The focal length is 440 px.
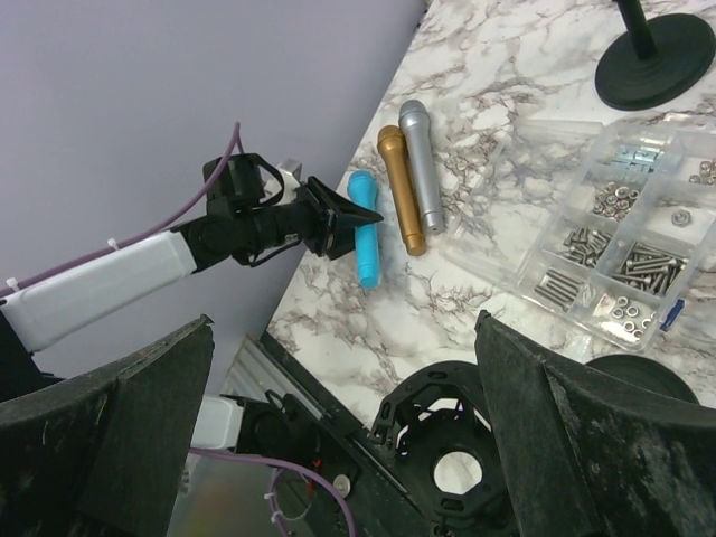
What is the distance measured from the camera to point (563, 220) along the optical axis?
484 millimetres

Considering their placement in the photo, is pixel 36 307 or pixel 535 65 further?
pixel 535 65

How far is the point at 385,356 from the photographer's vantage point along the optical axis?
597 mm

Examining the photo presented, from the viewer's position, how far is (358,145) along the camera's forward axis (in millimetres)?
812

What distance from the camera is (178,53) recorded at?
0.64 meters

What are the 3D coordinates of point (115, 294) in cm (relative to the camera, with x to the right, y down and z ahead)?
(-24.6, 2.4, 43.8)

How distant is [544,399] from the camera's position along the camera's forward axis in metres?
0.10

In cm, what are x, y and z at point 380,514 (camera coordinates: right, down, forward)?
(2.4, 28.7, 51.5)

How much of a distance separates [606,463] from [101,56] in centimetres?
72.8

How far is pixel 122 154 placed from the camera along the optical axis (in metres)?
0.64

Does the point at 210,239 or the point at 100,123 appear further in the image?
the point at 100,123

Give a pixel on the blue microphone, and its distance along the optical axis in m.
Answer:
(364, 239), 0.614 m

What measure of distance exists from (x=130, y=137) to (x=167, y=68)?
4.50 inches

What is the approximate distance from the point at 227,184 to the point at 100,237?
0.26m

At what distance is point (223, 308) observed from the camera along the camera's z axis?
809 millimetres

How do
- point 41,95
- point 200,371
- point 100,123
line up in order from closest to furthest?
point 200,371, point 41,95, point 100,123

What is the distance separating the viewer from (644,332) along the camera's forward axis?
0.37 m

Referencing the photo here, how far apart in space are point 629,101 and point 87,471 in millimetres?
559
